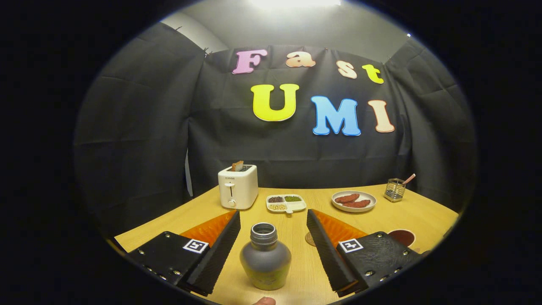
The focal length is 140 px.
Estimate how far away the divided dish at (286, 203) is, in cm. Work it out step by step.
True size: about 15.2 cm
Opposite edges: (266, 205), (306, 203)
Apparent size = sqrt((306 - 266)^2 + (205 - 203)^2) = 40 px
Distance from the camera = focal length * true size / apparent size = 140 * 15.2 / 40 = 53.2 cm
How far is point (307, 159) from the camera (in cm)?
79.7
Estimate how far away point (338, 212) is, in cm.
42.4
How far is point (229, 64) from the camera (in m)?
0.83
